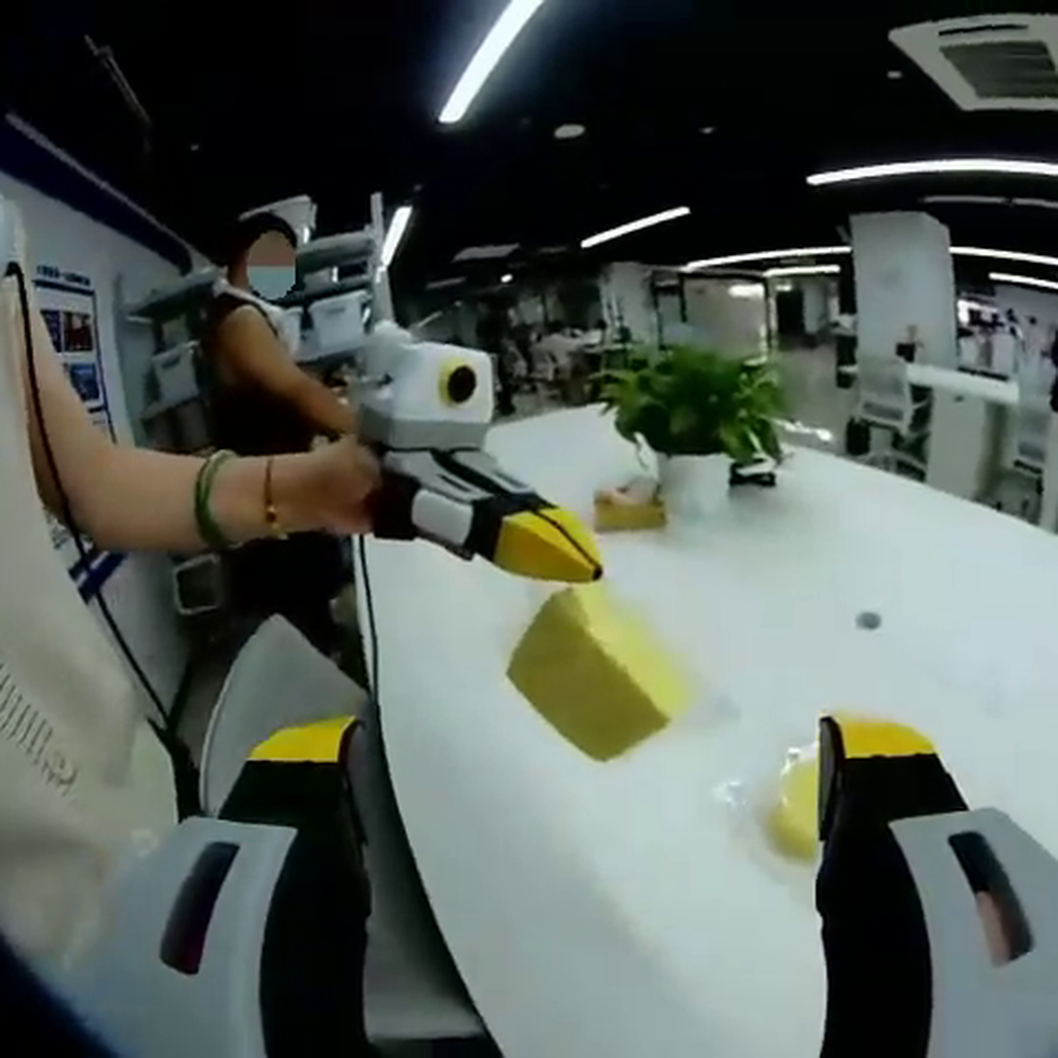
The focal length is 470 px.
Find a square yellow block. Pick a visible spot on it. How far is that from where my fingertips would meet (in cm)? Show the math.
Where the fingertips would meet: at (628, 711), depth ≈ 12.8 cm
Square yellow block: at (591, 668), depth ≈ 22.5 cm
Ahead = object depth - fingertip depth = 22.5 - 12.8 = 9.7 cm
Right of the fingertips ≈ -1.0 cm
Down from the fingertips ≈ 1.8 cm
Distance = √(ahead² + right² + down²) = √(9.7² + (-1.0)² + 1.8²) = 9.9 cm
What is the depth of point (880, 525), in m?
0.776
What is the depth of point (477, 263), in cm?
531.8
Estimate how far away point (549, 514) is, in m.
0.244
